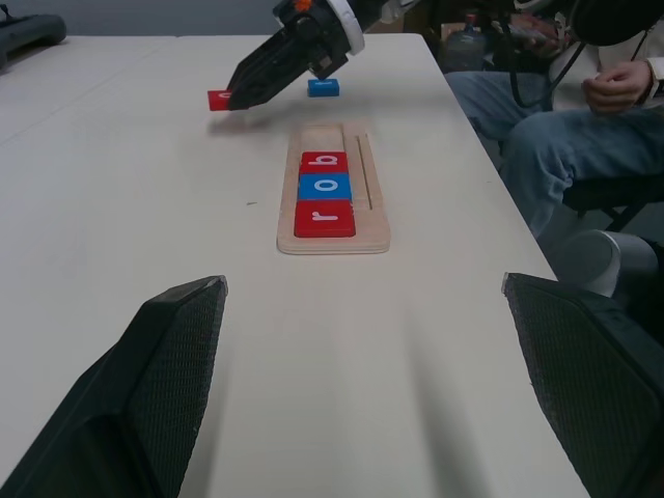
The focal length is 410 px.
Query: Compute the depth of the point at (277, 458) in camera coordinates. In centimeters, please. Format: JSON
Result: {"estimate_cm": 13.6}
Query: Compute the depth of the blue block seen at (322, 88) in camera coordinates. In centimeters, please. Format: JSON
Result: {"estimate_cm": 41.1}
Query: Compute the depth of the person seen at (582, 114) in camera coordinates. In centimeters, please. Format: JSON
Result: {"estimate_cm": 87.7}
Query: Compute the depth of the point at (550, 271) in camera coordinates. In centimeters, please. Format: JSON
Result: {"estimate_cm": 21.0}
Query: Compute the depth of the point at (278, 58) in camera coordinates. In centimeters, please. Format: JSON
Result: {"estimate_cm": 31.0}
